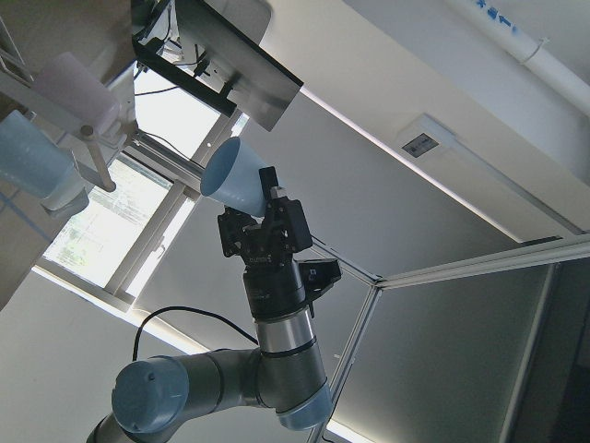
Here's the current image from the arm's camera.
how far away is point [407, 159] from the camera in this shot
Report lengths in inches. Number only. 111.5
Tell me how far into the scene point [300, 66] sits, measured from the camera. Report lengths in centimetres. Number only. 260.8
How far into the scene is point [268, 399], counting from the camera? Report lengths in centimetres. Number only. 50.0
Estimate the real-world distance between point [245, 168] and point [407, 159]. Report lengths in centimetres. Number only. 252.5
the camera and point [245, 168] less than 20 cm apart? No.
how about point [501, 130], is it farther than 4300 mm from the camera No.
